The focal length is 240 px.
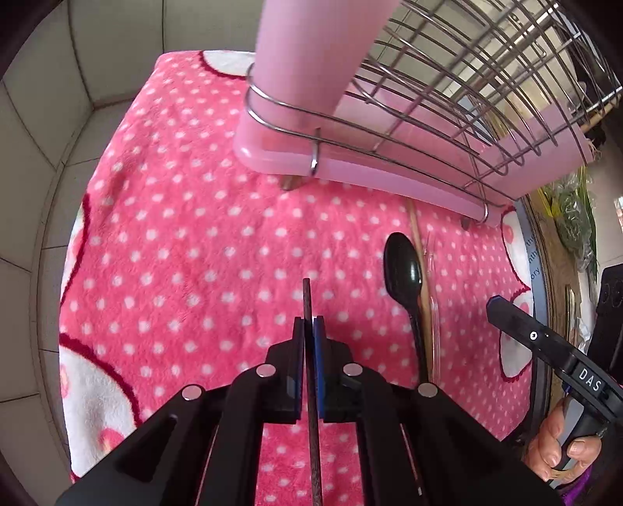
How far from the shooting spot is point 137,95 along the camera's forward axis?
0.136 m

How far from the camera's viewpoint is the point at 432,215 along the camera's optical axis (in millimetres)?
203

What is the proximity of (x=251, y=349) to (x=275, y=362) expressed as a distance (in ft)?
0.161

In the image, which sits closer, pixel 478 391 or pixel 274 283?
pixel 274 283

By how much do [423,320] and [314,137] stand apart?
153 millimetres

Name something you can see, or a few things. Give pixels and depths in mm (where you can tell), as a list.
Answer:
- thin dark chopstick (308, 300): 131 mm
- pink polka-dot towel (187, 249): 132 mm
- wire dish rack (448, 117)

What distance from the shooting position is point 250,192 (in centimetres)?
15.6

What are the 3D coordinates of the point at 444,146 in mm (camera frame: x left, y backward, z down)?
(-130, -182, -112)

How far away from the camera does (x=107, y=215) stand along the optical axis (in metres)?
0.116

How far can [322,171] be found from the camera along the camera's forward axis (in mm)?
140

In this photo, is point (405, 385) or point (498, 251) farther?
point (498, 251)

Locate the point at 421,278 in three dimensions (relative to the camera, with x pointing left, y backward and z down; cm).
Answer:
(-8.5, -16.7, 1.1)

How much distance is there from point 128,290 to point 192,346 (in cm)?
5.2

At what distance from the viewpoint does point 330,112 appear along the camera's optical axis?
0.122 metres

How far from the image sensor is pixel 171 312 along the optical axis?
120mm

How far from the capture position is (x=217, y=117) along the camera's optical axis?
159mm

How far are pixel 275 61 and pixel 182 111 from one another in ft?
0.368

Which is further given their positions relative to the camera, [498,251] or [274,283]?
[498,251]
